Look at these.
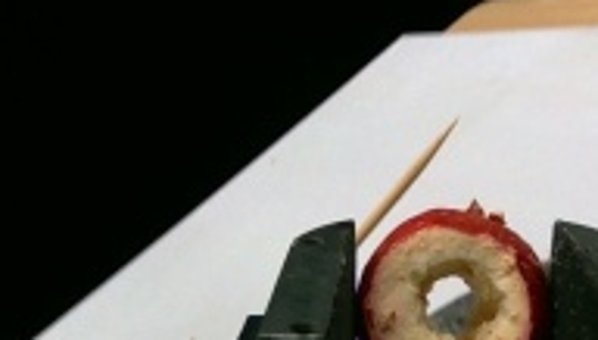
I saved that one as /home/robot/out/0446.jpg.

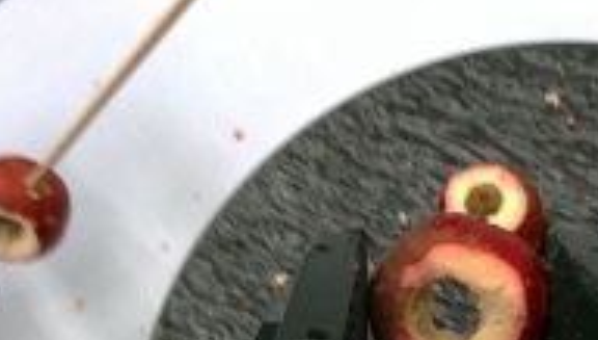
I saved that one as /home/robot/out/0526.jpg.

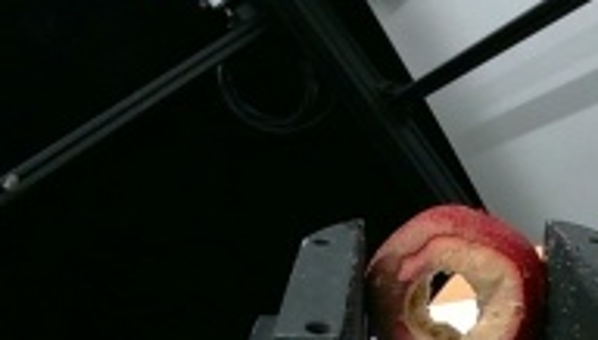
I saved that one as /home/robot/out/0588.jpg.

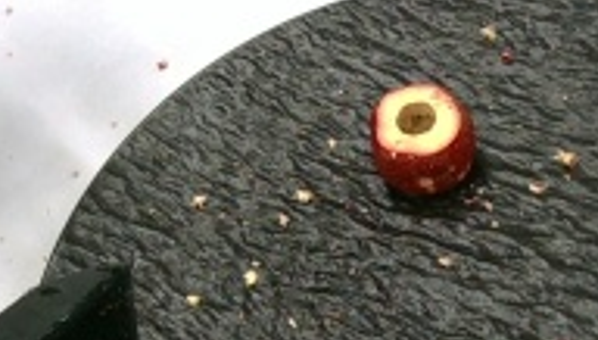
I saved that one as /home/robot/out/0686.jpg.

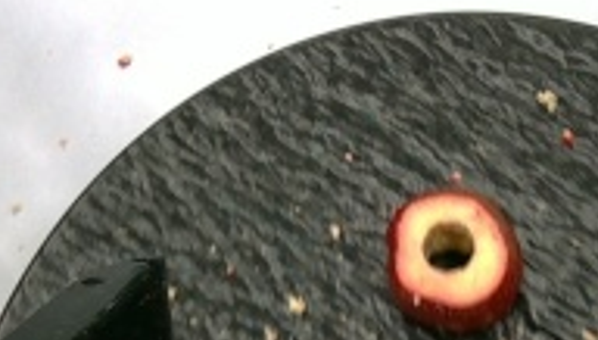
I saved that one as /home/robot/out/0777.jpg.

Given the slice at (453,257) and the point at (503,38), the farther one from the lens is the point at (503,38).
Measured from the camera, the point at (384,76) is 173 mm away.
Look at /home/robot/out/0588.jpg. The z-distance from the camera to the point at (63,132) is 1338 mm.
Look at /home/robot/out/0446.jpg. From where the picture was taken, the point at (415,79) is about 544 mm away.
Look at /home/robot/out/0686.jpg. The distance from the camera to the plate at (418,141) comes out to 179 mm.
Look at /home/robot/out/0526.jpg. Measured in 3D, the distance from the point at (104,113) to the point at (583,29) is 224 mm.
